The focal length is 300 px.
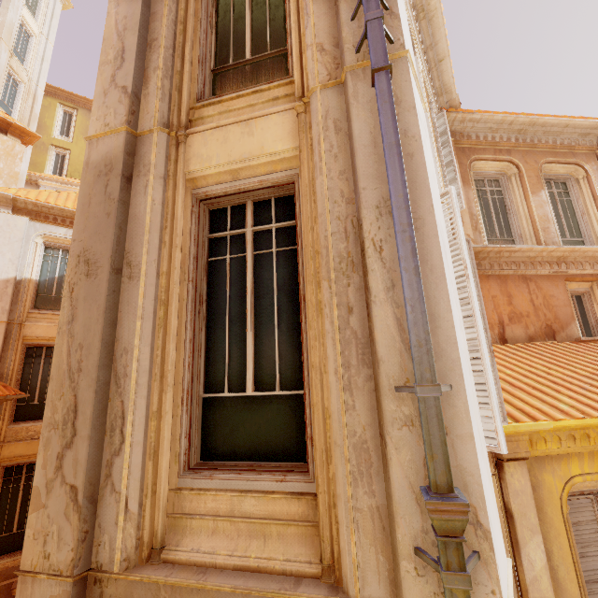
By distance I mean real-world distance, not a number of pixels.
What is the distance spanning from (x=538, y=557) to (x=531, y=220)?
7.78m

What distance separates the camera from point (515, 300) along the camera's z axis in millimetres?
7629

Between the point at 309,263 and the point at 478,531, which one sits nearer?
the point at 478,531

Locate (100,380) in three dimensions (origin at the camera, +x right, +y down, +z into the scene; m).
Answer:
(-1.65, 0.68, 2.48)

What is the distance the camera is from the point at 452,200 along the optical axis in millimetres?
3096

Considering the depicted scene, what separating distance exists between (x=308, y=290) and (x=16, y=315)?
1256 centimetres

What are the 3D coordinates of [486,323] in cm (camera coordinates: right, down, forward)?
(255, 34, 407)

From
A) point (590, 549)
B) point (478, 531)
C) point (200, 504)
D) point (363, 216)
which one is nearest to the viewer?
point (478, 531)

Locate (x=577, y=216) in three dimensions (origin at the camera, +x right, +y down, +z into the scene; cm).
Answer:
(831, -246, 891)

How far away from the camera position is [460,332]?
2.14 metres

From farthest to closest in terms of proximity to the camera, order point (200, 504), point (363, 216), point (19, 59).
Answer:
point (19, 59)
point (200, 504)
point (363, 216)

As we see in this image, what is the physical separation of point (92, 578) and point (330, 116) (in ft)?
13.4

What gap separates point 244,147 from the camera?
2992mm

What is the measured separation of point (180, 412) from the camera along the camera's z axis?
261 cm

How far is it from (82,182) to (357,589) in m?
4.08

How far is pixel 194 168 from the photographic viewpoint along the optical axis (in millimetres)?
3080

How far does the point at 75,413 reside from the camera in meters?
2.43

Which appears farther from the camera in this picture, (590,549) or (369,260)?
(590,549)

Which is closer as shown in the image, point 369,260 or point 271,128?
point 369,260

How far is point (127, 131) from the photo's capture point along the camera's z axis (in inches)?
121

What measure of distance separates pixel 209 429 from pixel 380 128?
9.38 ft

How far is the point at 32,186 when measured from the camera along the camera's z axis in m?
18.2

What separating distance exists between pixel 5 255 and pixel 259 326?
12417 mm
